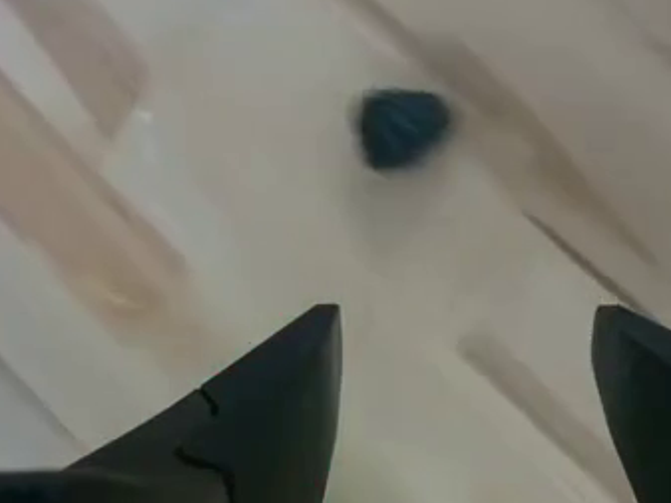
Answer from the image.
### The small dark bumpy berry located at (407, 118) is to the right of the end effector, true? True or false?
false

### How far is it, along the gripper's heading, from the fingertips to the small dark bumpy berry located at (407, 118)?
~7.5 centimeters

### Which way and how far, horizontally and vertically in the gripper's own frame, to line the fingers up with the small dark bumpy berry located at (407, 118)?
left: 1.4 centimeters, up: 2.2 centimeters

